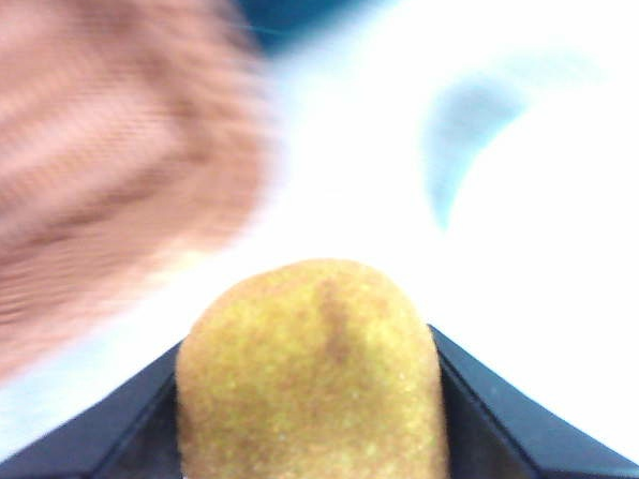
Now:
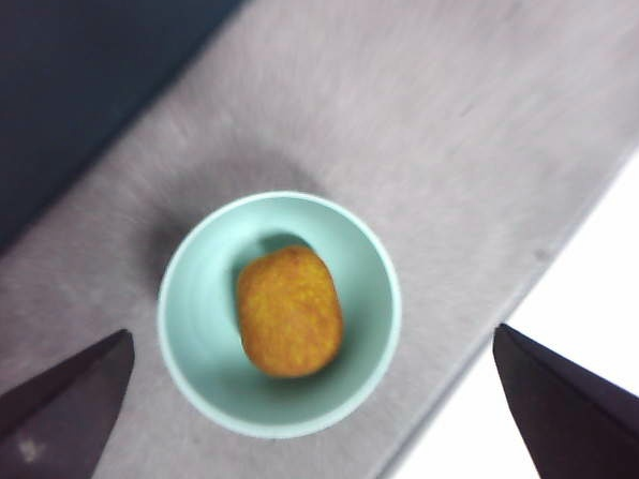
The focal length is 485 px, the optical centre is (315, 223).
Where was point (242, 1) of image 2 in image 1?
out of view
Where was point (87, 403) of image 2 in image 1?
on the gripper
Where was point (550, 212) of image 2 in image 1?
out of view
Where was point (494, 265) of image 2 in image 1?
out of view
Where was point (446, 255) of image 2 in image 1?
out of view
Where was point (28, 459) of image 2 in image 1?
on the gripper
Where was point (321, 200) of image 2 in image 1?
out of view
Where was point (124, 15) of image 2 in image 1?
out of view
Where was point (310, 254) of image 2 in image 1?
moved
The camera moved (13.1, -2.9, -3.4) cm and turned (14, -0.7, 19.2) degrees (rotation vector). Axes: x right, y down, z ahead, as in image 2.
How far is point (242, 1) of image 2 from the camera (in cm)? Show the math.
Same point in image 1: out of view, so can't triangulate
Depth ≈ 29.6 cm
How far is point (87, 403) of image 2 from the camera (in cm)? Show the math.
Same point in image 1: it moves with the camera, so can't triangulate
Depth ≈ 10.1 cm
